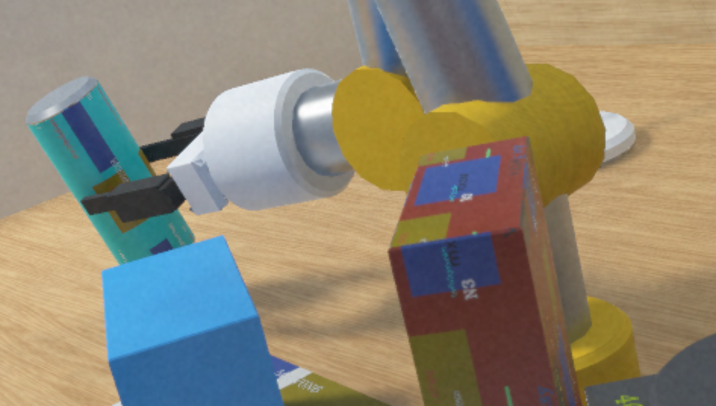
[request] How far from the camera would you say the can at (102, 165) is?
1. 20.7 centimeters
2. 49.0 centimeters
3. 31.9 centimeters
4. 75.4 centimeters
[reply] 4.
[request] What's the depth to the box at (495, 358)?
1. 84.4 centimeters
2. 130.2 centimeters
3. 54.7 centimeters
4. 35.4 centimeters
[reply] 4.
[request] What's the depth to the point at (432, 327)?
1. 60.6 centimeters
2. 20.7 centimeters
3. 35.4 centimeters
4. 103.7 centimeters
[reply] 3.
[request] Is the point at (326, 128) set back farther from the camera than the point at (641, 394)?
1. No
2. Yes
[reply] 2.
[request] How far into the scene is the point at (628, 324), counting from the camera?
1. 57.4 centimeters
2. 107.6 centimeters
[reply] 1.
